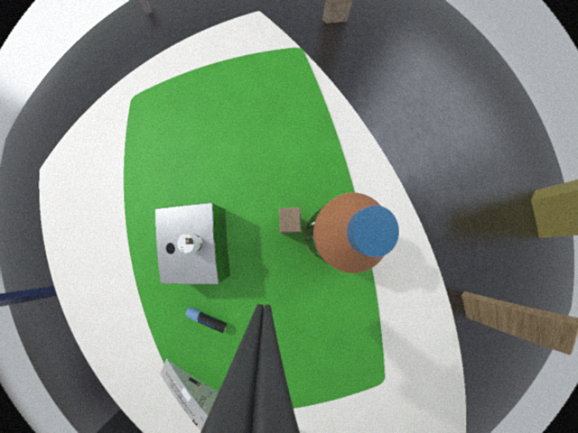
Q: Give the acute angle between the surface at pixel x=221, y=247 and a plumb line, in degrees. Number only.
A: 0
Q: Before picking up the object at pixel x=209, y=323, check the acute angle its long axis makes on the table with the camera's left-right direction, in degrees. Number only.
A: 20
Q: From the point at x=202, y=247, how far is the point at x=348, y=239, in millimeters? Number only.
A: 135
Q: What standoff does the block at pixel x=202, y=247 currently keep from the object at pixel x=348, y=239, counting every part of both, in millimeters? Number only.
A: 89
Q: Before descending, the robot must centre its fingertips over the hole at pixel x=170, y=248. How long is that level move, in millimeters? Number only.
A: 108
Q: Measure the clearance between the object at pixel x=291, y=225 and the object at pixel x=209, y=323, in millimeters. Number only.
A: 126
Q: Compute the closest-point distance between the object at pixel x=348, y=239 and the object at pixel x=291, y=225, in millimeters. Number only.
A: 9
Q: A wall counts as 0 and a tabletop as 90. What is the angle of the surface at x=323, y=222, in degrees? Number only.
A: 35
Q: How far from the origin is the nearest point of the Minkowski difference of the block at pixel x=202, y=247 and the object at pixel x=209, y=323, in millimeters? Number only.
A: 37
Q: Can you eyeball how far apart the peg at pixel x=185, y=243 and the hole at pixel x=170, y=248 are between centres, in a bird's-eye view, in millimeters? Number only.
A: 29
